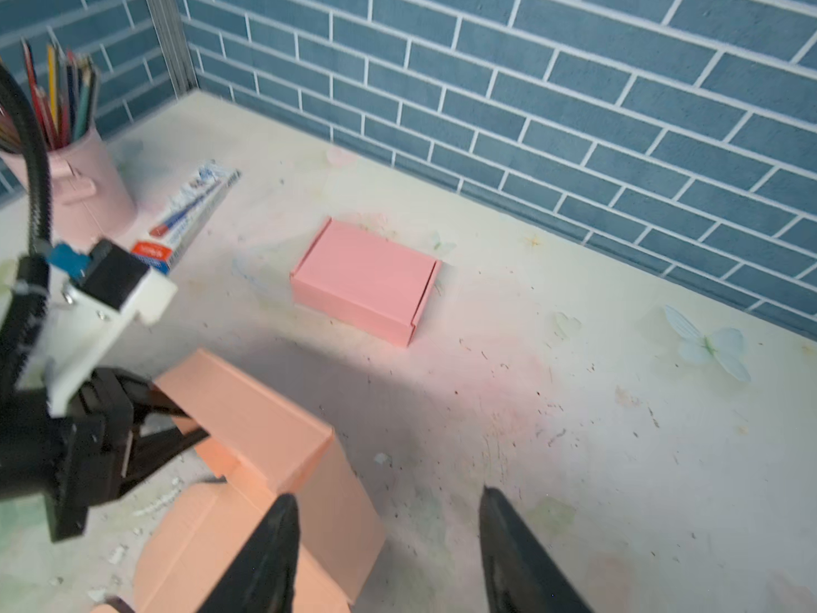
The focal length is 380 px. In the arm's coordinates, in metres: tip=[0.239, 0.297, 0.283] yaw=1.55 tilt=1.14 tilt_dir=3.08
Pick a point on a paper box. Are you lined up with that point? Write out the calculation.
Paper box: at (276, 451)
Where the gripper would land if lowered straight down: (353, 582)
Offset right in the picture: about -0.044 m
Offset up in the picture: about 0.040 m
Picture right, in the arm's axes = (cos(yaw), sin(yaw)) = (cos(1.55), sin(1.55)) = (0.021, 1.000)
Picture up, in the arm's axes = (-sin(yaw), cos(yaw)) = (-1.000, 0.021)
Move = offset right * picture right + offset up * picture up = -0.044 * (0.021, 1.000) + 0.040 * (-1.000, 0.021) = (-0.041, -0.043) m
Target = tip + move = (0.239, 0.297) + (-0.041, -0.043) = (0.198, 0.254) m
Distance to move = sqrt((-0.041)^2 + (-0.043)^2) = 0.059 m
Lined up (within 0.02 m)? 0.059 >= 0.02, so no
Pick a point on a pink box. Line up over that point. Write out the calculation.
Pink box: at (358, 277)
Where the gripper would land if lowered straight down: (353, 582)
Offset right in the picture: about -0.007 m
Offset up in the picture: about 0.265 m
Picture right, in the arm's axes = (cos(yaw), sin(yaw)) = (cos(1.55), sin(1.55)) = (0.021, 1.000)
Picture up, in the arm's axes = (-sin(yaw), cos(yaw)) = (-1.000, 0.021)
Move = offset right * picture right + offset up * picture up = -0.007 * (0.021, 1.000) + 0.265 * (-1.000, 0.021) = (-0.265, -0.001) m
Target = tip + move = (0.239, 0.297) + (-0.265, -0.001) = (-0.026, 0.296) m
Distance to move = sqrt((-0.265)^2 + (-0.001)^2) = 0.265 m
Lined up already (within 0.02 m)? 0.265 >= 0.02, so no
